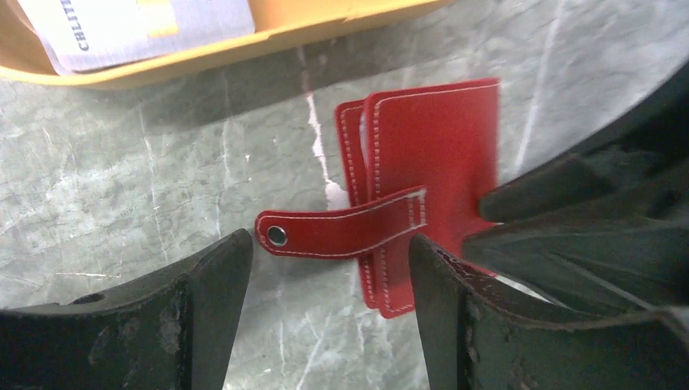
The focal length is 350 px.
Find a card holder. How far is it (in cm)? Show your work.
Pixel: (417, 133)
Edges: (347, 258), (477, 79)
Span in the image = sqrt((477 - 347)**2 + (258 - 79)**2) = 221 px
Physical span ~ 10.6 cm
Distance = focal length * physical span / span in the image = 350 * 10.6 / 221 = 16.8 cm
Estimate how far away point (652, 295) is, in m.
0.11
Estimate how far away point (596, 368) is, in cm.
4.4
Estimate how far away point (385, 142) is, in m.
0.15
